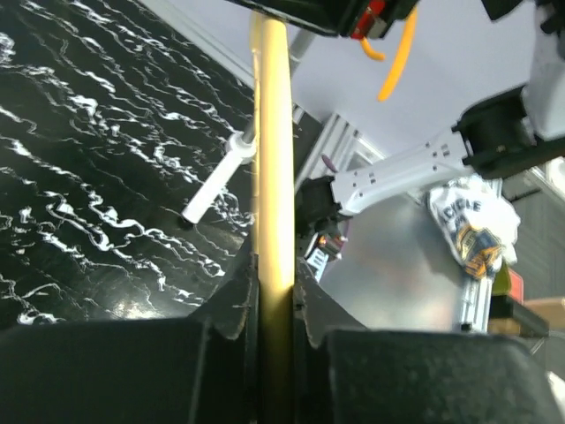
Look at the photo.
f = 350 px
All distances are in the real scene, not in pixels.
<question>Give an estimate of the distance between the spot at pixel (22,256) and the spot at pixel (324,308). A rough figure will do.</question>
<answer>21 inches.</answer>
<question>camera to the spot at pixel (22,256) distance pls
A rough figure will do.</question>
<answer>18 inches.</answer>
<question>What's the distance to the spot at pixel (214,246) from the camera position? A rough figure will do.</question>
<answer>23 inches.</answer>
